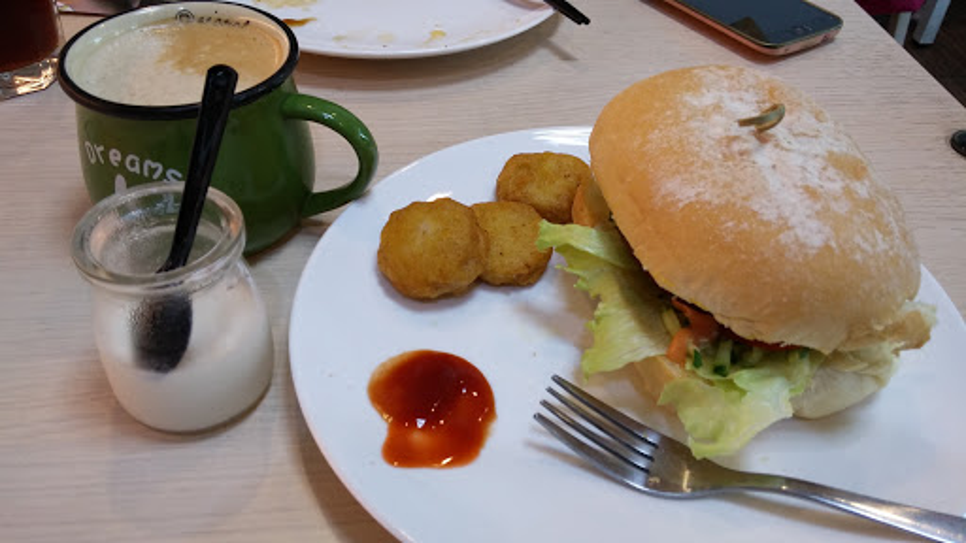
The width of the burger is 0.11 meters.
The longest side of the glass jar is approximately 0.08 meters.
The camera is separated from the spoon handle at (x=202, y=161) by 0.30 meters.
In camera coordinates, the lettuce leaf at (x=648, y=336) has a depth of 0.35 meters.
The width across the glass jar works out to 0.05 meters.
